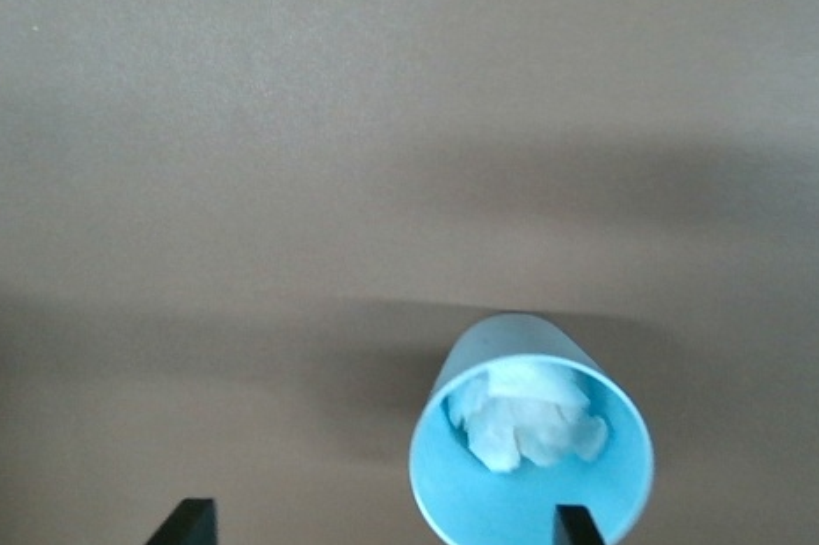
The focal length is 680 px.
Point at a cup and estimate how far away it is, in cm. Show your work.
Location: (494, 517)
Edges: (441, 537), (603, 375)
Size in the image = sqrt((603 - 441)^2 + (537 - 375)^2) = 229 px
Actual size: about 8.4 cm
Distance from the camera = focal length * actual size / size in the image = 680 * 8.4 / 229 = 24.9 cm
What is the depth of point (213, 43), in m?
0.268
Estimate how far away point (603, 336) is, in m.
0.291
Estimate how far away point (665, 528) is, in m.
0.312
